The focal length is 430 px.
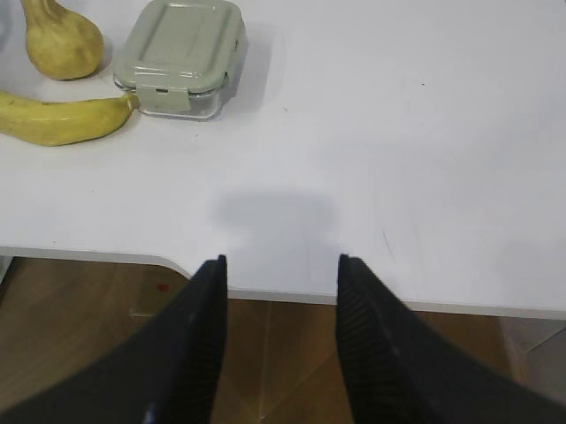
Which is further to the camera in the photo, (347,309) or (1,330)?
(1,330)

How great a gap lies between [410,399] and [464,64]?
0.48 metres

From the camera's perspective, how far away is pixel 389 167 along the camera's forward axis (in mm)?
392

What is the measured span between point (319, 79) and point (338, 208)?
160mm

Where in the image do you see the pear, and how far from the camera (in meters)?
(61, 40), 0.408 meters

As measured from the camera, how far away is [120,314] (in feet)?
3.54

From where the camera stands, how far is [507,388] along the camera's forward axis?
64 millimetres

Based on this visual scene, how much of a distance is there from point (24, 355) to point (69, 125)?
884 mm

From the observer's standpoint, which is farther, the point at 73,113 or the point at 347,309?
the point at 73,113

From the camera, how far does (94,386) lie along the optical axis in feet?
0.21

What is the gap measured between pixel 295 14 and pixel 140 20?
0.641ft

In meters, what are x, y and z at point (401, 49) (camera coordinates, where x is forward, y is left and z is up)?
(0.487, -0.131, 0.163)

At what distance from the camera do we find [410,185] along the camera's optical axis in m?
0.38

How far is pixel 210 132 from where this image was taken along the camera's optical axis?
1.325 ft

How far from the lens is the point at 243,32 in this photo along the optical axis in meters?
0.44

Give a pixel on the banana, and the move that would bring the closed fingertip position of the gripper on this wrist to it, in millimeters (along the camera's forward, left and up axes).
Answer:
(62, 119), offset (254, 190, 91)

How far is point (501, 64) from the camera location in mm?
480

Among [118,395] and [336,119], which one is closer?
[118,395]

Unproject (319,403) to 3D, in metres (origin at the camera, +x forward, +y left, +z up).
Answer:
(1.008, -0.080, -0.479)

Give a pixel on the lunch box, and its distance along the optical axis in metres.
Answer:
(181, 55), 0.371 metres
